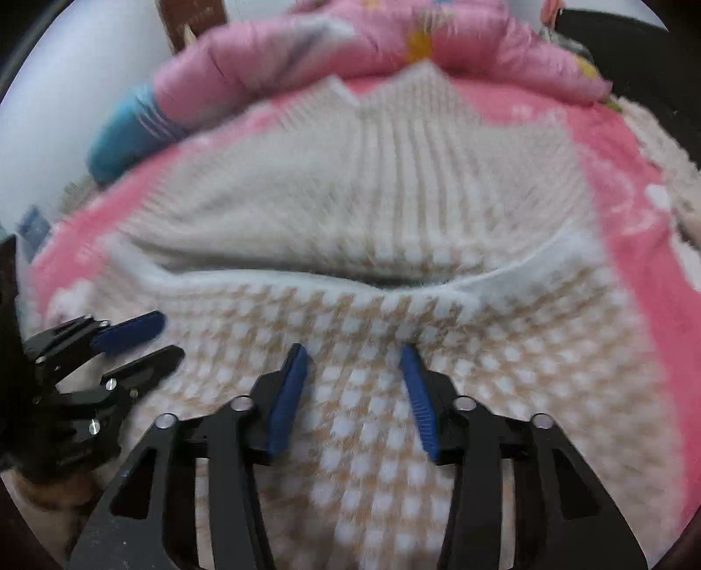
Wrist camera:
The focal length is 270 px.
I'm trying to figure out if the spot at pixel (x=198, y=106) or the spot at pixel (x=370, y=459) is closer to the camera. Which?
The spot at pixel (x=370, y=459).
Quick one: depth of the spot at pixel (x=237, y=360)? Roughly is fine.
14 cm.
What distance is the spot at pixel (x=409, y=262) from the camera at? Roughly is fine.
14 cm.
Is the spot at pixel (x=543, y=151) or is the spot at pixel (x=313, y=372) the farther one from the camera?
The spot at pixel (x=543, y=151).
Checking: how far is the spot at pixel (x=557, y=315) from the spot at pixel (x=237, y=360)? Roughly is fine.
18 cm.
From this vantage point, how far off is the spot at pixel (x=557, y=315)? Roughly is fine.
12 cm.
